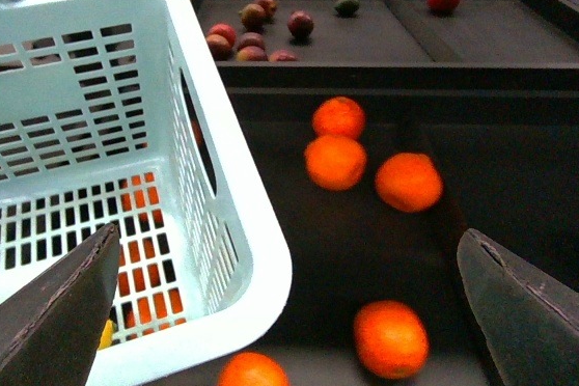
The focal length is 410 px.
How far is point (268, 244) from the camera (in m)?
0.19
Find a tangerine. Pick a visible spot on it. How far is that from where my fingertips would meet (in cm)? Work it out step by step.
Where the fingertips would meet: at (286, 242), depth ≈ 10.0 cm
Tangerine: at (391, 336), depth ≈ 42.9 cm
Ahead = object depth - fingertip depth = 42.9 - 10.0 = 32.9 cm
Right of the fingertips ≈ 13.5 cm
Down from the fingertips ≈ 17.3 cm
Distance = sqrt(ahead^2 + right^2 + down^2) = sqrt(32.9^2 + 13.5^2 + 17.3^2) = 39.5 cm
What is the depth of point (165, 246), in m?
0.39
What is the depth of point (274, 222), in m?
0.20
